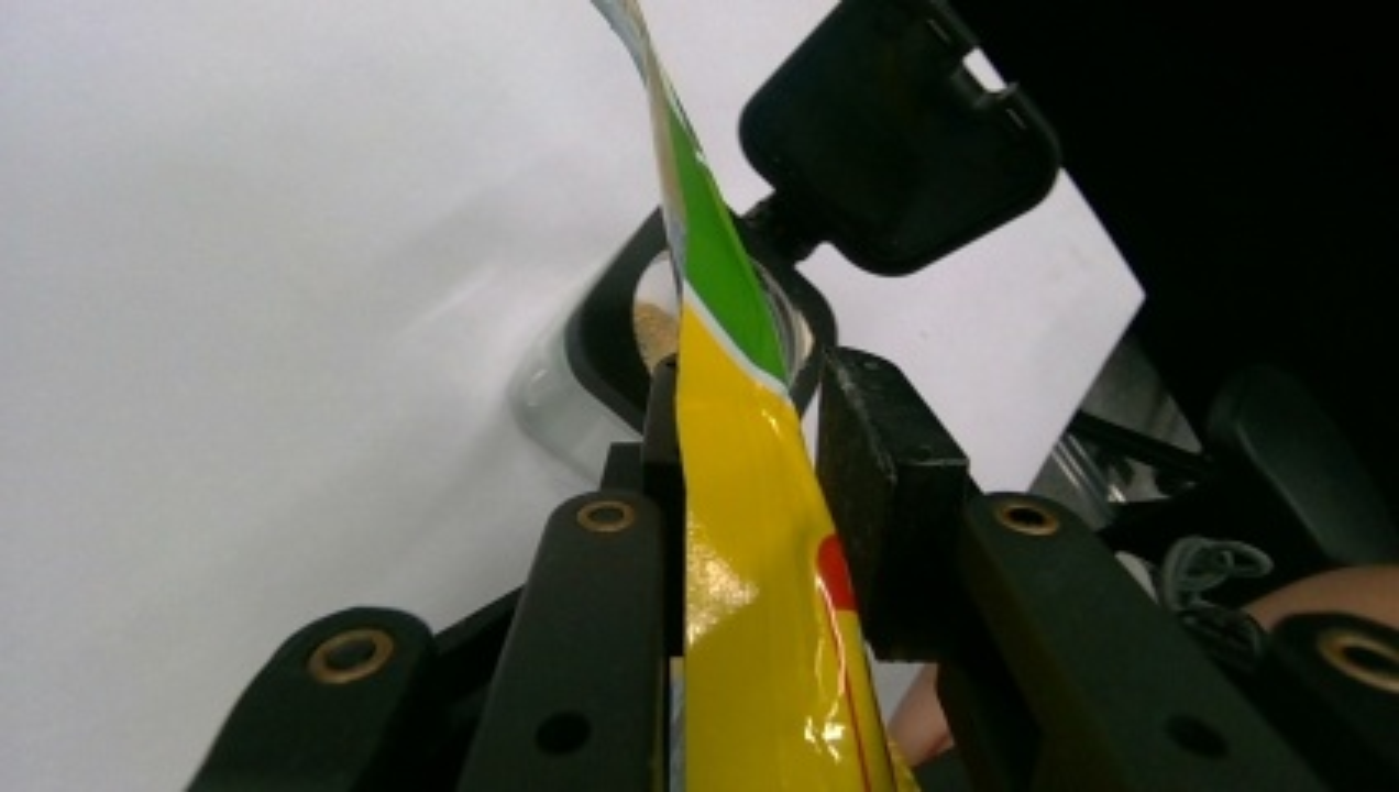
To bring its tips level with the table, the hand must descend 16.5 centimeters.
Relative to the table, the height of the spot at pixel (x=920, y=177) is 13.0 centimeters.
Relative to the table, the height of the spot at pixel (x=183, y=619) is 0.0 centimeters.
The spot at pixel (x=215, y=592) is 0.0 centimeters above the table.
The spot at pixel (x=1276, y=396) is 6.9 centimeters above the table.
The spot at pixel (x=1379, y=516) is 7.5 centimeters above the table.
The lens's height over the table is 25.7 centimeters.
